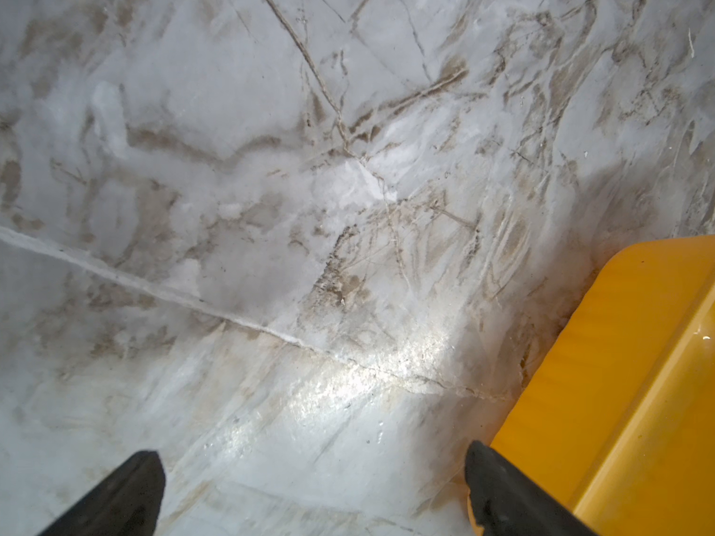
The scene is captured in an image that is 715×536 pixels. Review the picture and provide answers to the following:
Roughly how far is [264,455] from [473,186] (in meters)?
0.19

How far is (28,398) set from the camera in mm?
123

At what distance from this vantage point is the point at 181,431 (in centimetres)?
14.8

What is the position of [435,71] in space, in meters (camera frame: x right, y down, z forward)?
(0.041, -0.100, 0.188)

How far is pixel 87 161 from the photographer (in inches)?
5.03

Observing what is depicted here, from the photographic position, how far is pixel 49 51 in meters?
0.12

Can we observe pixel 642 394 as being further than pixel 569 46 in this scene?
No

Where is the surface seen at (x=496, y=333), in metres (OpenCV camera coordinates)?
(0.087, 0.040, 0.216)

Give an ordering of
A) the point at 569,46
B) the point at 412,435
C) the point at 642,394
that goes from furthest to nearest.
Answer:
the point at 569,46 > the point at 412,435 > the point at 642,394

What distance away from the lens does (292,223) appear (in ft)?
0.54

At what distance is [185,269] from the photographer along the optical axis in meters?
0.14

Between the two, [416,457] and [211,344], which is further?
[416,457]

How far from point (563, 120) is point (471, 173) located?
0.07 metres

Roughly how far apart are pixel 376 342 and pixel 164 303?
0.376 ft

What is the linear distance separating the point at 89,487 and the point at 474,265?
0.24 meters

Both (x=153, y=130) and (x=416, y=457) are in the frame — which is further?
(x=416, y=457)

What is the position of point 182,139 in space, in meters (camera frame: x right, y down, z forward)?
(-0.082, -0.056, 0.142)

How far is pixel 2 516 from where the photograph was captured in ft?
0.40

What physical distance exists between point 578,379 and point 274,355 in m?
0.17

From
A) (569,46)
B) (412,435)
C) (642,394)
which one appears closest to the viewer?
(642,394)

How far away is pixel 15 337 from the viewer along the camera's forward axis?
0.12 m

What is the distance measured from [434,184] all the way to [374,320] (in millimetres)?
80

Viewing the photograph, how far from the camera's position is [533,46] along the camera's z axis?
21.0 cm
